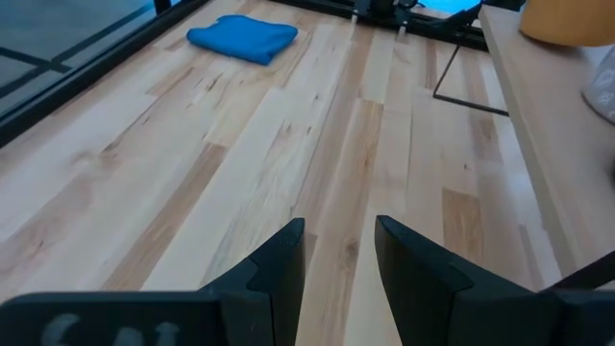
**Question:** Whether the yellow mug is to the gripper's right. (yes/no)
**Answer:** yes

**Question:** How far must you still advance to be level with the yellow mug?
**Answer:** Close to 26 centimeters.

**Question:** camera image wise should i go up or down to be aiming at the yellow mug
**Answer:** In the picture, up.

